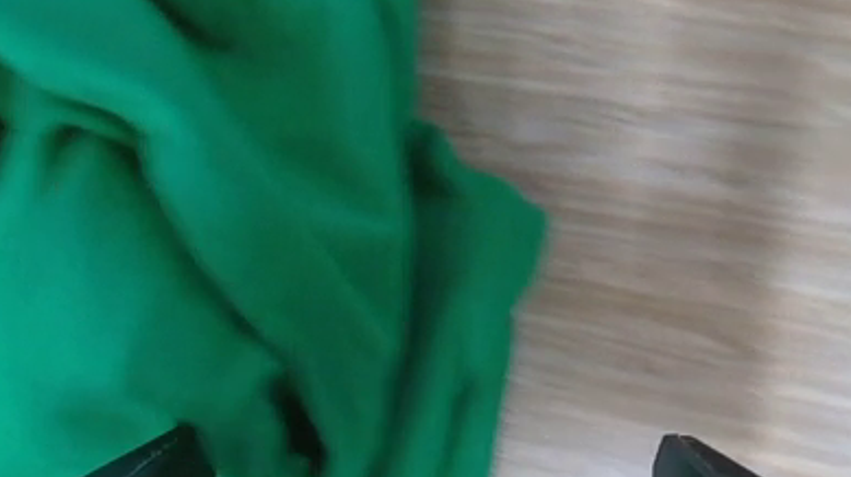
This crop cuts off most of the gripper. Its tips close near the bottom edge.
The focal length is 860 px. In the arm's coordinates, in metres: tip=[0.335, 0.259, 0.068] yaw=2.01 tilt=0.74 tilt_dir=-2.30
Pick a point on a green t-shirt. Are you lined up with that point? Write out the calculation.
Green t-shirt: pixel (66, 158)
Going straight down, the gripper lands at: (492, 402)
Gap right in the picture: about -0.067 m
Gap up in the picture: about 0.050 m
Picture right, in the arm's axes = (cos(yaw), sin(yaw)) = (cos(2.01), sin(2.01)) = (-0.425, 0.905)
Picture up, in the arm's axes = (-sin(yaw), cos(yaw)) = (-0.905, -0.425)
Move = gap right * picture right + gap up * picture up = -0.067 * (-0.425, 0.905) + 0.050 * (-0.905, -0.425) = (-0.017, -0.082) m
Goal = tip + move = (0.335, 0.259) + (-0.017, -0.082) = (0.318, 0.177) m
Length of the move = sqrt((-0.017)^2 + (-0.082)^2) = 0.084 m
Lined up (within 0.02 m)? 0.084 >= 0.02, so no
